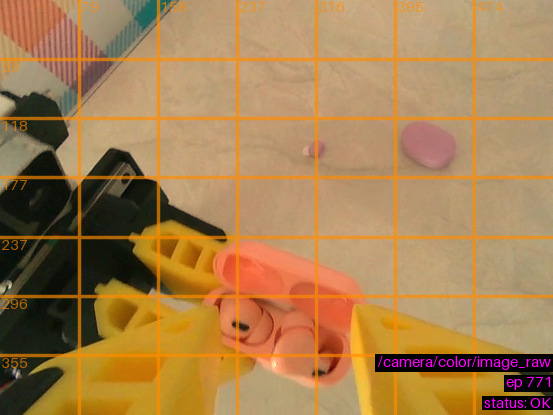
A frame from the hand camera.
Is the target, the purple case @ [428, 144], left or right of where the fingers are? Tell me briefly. Compared with the jaws, the purple case @ [428, 144] is off to the right.
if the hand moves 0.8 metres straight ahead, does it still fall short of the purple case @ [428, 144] no
